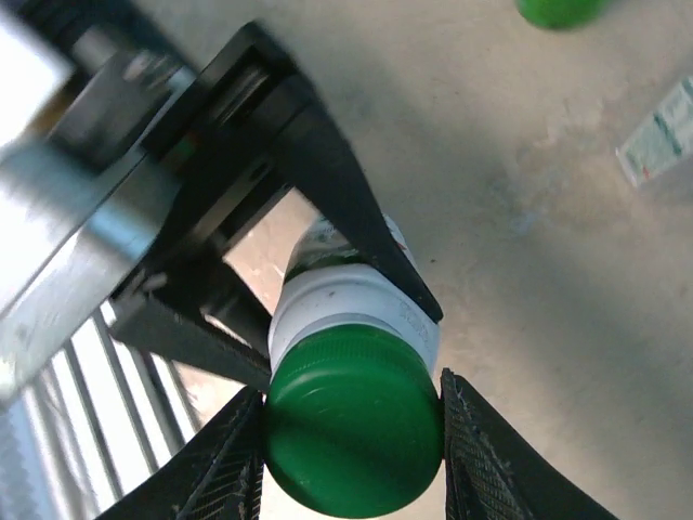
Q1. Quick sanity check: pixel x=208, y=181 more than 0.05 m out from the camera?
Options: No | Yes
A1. Yes

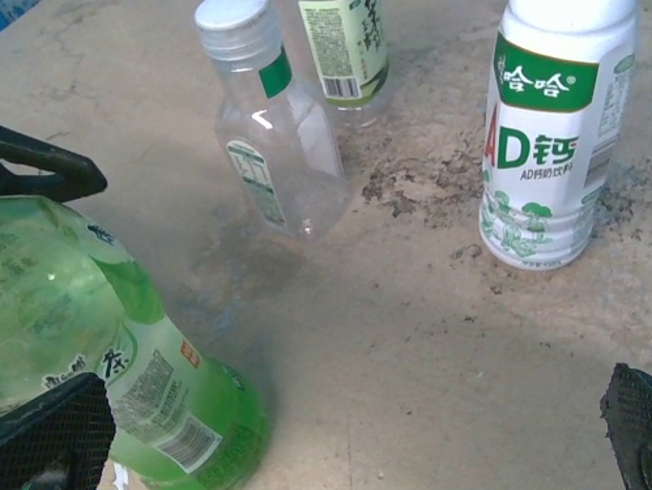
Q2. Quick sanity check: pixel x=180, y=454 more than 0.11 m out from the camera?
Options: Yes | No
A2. Yes

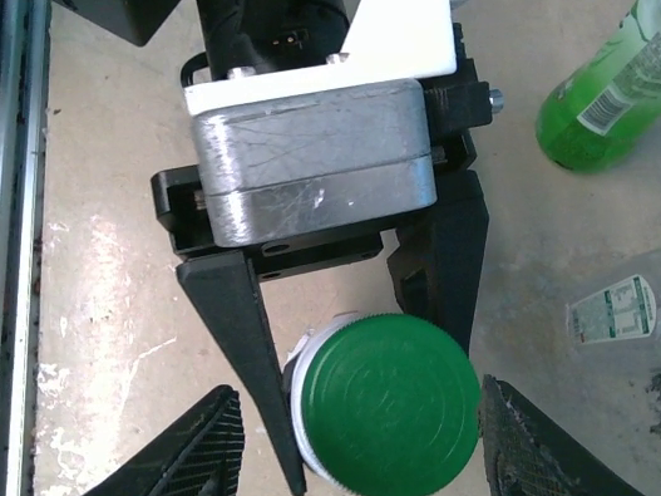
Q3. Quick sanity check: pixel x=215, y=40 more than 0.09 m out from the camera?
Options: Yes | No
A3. Yes

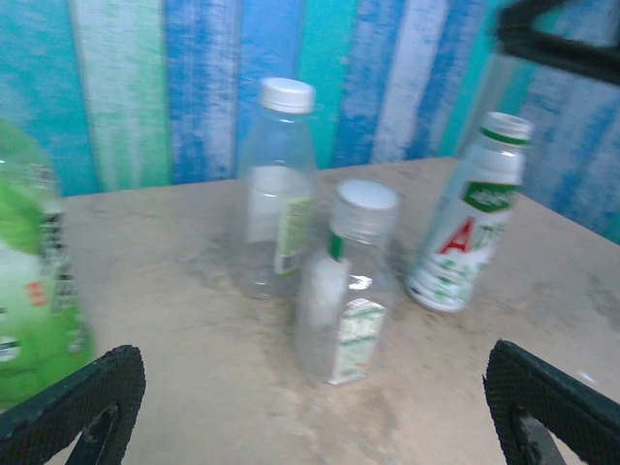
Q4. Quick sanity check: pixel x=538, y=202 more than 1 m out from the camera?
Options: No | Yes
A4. No

